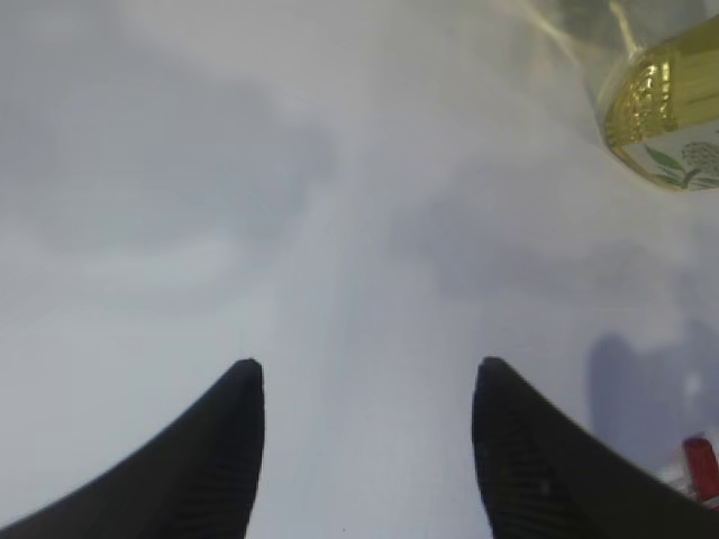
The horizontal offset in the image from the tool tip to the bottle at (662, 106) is 12 cm right.
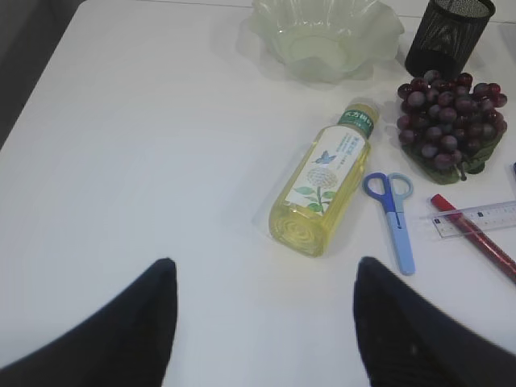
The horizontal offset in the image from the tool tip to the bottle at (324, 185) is 6 cm right.
